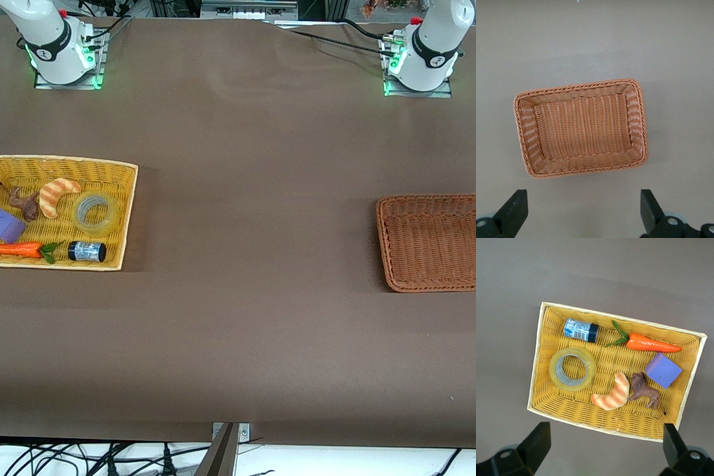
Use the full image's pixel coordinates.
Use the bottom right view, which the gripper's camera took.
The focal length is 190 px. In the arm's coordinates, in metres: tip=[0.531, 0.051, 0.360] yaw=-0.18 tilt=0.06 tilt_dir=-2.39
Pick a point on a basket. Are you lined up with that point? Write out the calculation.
Basket: pixel (539, 369)
Going straight down, the gripper lands at: (620, 358)
Gap right in the image ~ -0.204 m
Gap up in the image ~ -0.020 m
Image right, in the arm's axes = (cos(yaw), sin(yaw)) = (cos(-0.18), sin(-0.18)) = (0.984, -0.179)
Image up, in the arm's axes = (-sin(yaw), cos(yaw)) = (0.179, 0.984)
Move = gap right * image right + gap up * image up = -0.204 * (0.984, -0.179) + (-0.020) * (0.179, 0.984) = (-0.204, 0.017) m
Target = tip + move = (0.531, 0.051) + (-0.204, 0.017) = (0.327, 0.068) m
Length of the move = sqrt((-0.204)**2 + 0.017**2) = 0.205 m
Lined up (within 0.02 m)? 0.205 >= 0.02, so no
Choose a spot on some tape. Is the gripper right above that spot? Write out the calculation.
Tape: pixel (572, 369)
Going straight down, the gripper lands at: (620, 358)
Gap right in the image ~ -0.135 m
Gap up in the image ~ -0.031 m
Image right, in the arm's axes = (cos(yaw), sin(yaw)) = (cos(-0.18), sin(-0.18)) = (0.984, -0.179)
Image up, in the arm's axes = (-sin(yaw), cos(yaw)) = (0.179, 0.984)
Move = gap right * image right + gap up * image up = -0.135 * (0.984, -0.179) + (-0.031) * (0.179, 0.984) = (-0.138, -0.006) m
Target = tip + move = (0.531, 0.051) + (-0.138, -0.006) = (0.393, 0.045) m
Length of the move = sqrt((-0.138)**2 + (-0.006)**2) = 0.138 m
Lined up (within 0.02 m)? 0.138 >= 0.02, so no
